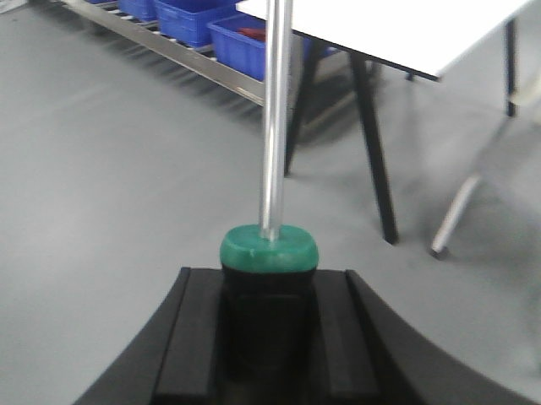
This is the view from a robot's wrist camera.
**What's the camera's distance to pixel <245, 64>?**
Looks like 1.74 m.

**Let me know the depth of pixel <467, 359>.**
1.22 m.

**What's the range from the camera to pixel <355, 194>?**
Depth: 1.73 m.

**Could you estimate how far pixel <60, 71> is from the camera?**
2.65 m or so.

